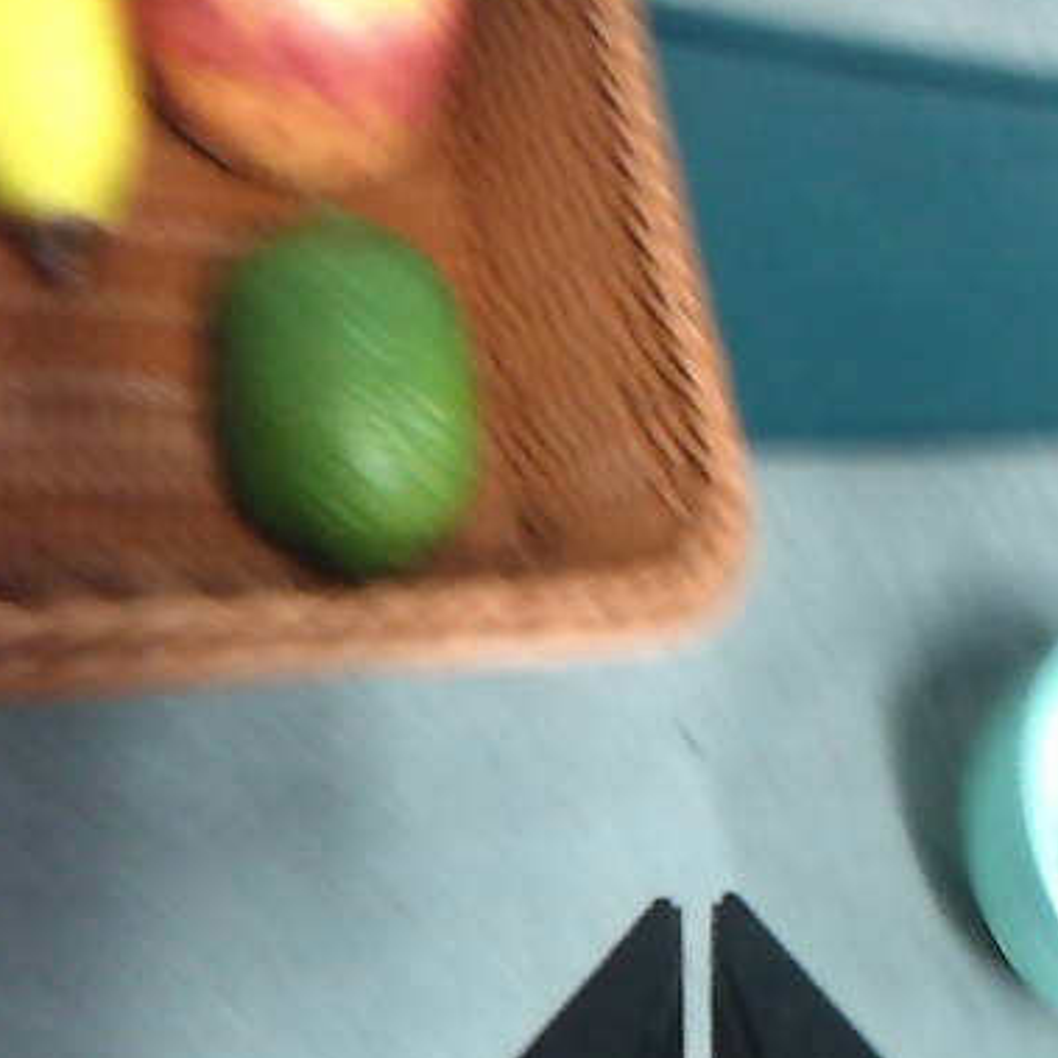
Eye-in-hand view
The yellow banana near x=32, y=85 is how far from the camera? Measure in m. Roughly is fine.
0.26 m

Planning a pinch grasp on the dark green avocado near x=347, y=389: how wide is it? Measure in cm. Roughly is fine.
5 cm

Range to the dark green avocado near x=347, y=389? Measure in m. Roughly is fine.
0.26 m

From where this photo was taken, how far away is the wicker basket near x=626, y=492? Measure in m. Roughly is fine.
0.30 m

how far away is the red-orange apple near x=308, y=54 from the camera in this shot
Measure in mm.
275 mm

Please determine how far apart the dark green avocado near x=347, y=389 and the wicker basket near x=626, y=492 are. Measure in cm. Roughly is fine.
7 cm

